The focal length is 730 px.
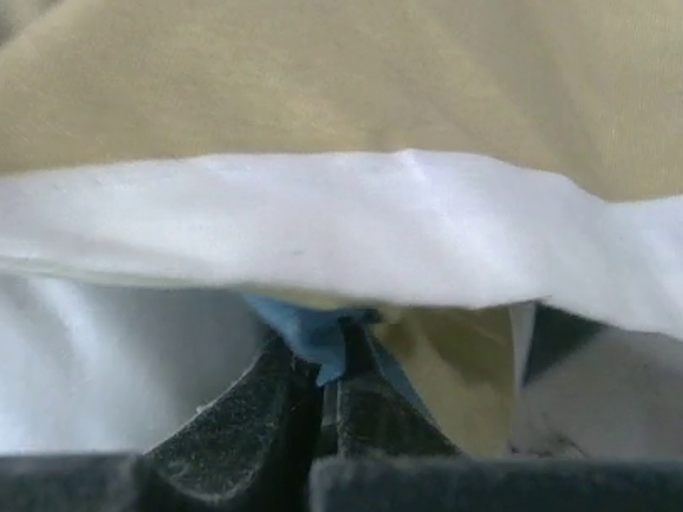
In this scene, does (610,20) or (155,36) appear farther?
(610,20)

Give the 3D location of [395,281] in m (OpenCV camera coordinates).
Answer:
(0.009, 0.004, 0.119)

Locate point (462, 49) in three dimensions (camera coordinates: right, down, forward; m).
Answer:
(0.022, -0.038, 0.134)

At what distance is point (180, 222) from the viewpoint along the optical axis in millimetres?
120

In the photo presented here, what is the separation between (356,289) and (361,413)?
0.104 ft

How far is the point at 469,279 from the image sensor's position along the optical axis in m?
0.120

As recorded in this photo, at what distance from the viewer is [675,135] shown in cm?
14.2

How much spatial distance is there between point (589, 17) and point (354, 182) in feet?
0.216

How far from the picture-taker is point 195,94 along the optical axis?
125mm

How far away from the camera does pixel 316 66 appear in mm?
128

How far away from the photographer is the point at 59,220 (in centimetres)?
11.9

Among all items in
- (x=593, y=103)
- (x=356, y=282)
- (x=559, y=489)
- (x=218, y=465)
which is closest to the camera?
(x=559, y=489)

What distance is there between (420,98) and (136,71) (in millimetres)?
50

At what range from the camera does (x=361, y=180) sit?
4.87 inches

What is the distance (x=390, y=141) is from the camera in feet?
0.413

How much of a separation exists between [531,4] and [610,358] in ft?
0.353

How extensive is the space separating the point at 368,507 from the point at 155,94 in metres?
0.106

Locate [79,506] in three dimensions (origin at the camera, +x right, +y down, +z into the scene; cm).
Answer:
(-1.2, 1.1, 3.3)

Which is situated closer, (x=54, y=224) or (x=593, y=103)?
(x=54, y=224)

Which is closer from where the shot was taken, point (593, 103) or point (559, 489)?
point (559, 489)

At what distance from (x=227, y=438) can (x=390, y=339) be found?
5.6 cm

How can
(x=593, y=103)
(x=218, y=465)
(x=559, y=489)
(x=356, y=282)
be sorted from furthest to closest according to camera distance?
(x=593, y=103) > (x=356, y=282) > (x=218, y=465) > (x=559, y=489)

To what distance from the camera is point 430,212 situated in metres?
0.123
